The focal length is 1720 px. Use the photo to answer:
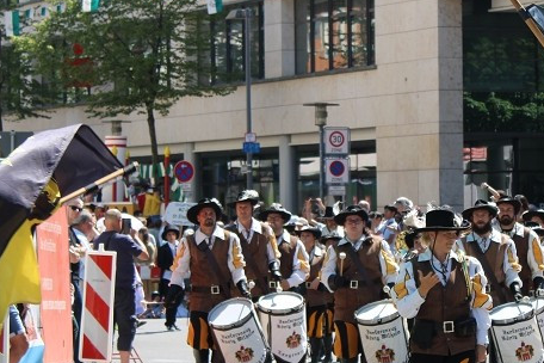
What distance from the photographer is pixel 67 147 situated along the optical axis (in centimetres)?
925

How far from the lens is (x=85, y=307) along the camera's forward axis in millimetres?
18827

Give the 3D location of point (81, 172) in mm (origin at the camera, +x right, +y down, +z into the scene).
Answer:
(-1020, -47, 9315)

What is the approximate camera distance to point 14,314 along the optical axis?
15.5 m

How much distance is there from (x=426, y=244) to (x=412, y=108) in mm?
33827

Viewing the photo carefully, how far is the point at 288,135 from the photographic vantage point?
51126mm

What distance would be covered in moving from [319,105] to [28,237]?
34.5 metres

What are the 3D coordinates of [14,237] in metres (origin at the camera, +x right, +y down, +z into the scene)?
(-1.33, 0.29, 8.95)

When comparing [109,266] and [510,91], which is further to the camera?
[510,91]

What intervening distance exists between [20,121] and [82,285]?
45.0 metres

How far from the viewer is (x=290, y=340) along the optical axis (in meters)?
18.0

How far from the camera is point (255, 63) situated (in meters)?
52.2

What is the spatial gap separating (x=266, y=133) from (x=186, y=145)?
17.6 ft

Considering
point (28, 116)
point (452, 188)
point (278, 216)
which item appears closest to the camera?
point (278, 216)

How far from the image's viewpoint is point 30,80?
56.9 metres

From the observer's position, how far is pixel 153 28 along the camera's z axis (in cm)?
4923

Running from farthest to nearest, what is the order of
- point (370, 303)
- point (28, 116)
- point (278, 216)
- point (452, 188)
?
point (28, 116)
point (452, 188)
point (278, 216)
point (370, 303)

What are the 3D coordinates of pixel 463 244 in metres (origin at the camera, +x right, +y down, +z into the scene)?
(1.78, 0.58, 15.95)

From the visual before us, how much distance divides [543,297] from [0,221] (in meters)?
8.99

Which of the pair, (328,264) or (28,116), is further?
(28,116)

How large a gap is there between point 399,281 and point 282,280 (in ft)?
27.0

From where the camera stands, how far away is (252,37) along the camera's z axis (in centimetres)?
5216
